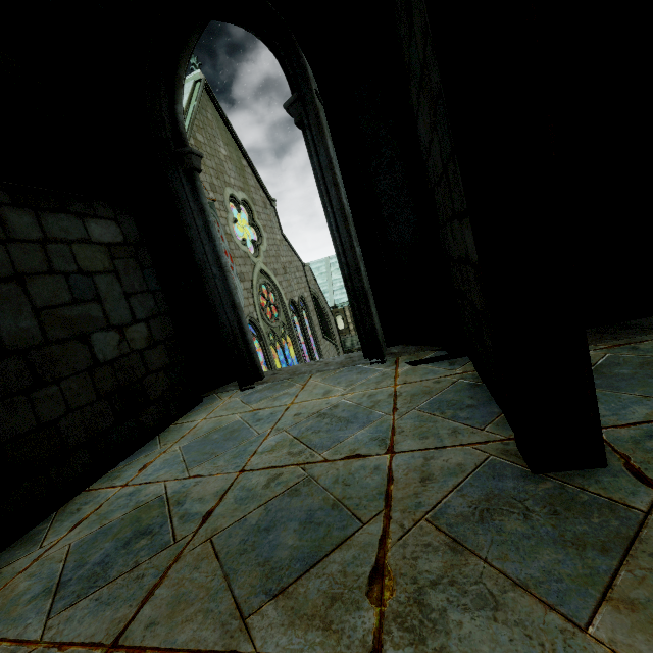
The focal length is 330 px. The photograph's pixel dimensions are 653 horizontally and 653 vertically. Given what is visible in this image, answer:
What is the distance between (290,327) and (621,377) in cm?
2024

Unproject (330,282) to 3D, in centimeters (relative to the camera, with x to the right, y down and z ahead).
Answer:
(45, -557, 4097)

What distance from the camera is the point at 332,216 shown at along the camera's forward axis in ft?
13.1

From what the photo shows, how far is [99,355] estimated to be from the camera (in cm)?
349

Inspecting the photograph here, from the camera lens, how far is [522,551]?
1340 millimetres

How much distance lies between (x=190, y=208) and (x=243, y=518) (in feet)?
12.8

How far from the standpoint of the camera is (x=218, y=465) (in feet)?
9.13

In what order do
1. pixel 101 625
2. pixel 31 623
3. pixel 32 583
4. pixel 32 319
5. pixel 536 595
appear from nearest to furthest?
pixel 536 595 < pixel 101 625 < pixel 31 623 < pixel 32 583 < pixel 32 319

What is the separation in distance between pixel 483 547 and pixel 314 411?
2.08 m

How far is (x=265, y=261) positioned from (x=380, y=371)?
17.9 meters

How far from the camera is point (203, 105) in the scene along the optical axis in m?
17.6

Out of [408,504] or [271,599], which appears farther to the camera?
[408,504]

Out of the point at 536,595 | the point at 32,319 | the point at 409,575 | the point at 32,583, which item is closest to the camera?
the point at 536,595

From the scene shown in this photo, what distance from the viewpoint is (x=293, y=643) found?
4.09 ft

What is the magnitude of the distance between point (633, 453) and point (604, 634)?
101cm

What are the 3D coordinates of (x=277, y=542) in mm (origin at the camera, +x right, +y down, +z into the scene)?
(-267, 1166, 1764)

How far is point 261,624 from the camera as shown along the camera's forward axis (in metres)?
1.35

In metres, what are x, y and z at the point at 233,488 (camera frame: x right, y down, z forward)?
(-0.68, 1.18, 2.39)

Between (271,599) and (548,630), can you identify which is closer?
(548,630)

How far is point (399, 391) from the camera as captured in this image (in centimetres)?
323

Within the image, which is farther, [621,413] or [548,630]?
[621,413]

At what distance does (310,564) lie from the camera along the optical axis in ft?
5.14

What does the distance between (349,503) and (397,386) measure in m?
1.64
